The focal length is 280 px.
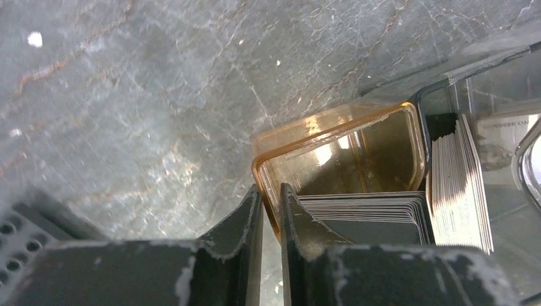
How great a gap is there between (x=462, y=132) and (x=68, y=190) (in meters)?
0.235

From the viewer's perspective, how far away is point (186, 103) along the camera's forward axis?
17.2 cm

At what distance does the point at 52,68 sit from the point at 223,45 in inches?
3.85

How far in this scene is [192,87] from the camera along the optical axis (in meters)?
0.170

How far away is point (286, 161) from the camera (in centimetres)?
18.7

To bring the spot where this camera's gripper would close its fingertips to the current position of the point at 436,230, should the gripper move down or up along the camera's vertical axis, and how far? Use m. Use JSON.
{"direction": "down", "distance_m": 0.019}

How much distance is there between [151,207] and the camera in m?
0.184

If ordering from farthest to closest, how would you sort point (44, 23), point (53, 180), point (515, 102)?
1. point (515, 102)
2. point (53, 180)
3. point (44, 23)

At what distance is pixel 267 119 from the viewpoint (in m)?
0.183

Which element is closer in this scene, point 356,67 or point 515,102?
point 356,67

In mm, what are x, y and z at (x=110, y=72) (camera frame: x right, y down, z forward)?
(-97, -48, 161)

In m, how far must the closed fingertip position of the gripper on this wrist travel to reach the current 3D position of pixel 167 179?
0.076

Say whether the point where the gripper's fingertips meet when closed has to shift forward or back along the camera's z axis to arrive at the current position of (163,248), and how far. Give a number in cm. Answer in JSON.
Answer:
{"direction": "back", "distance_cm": 11.6}

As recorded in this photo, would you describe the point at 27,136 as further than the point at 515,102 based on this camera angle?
No

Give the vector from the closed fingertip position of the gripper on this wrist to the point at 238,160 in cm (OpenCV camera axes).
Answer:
(-2.2, -1.4, 3.7)

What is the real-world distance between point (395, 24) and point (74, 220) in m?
0.247

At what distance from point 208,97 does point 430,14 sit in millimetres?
157

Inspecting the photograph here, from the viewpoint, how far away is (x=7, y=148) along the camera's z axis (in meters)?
0.162

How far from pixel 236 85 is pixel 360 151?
0.095 meters

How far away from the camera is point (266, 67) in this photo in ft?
0.573

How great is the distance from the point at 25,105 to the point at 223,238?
0.531 ft

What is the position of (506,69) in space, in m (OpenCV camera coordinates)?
(0.172, -0.062, 0.202)

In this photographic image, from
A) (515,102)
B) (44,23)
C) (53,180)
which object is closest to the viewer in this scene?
(44,23)

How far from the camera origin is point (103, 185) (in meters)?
0.176

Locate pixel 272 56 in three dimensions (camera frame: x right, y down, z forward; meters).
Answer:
(-0.002, -0.062, 0.174)

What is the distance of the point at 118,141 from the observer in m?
0.171

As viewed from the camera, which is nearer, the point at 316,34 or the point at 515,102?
the point at 316,34
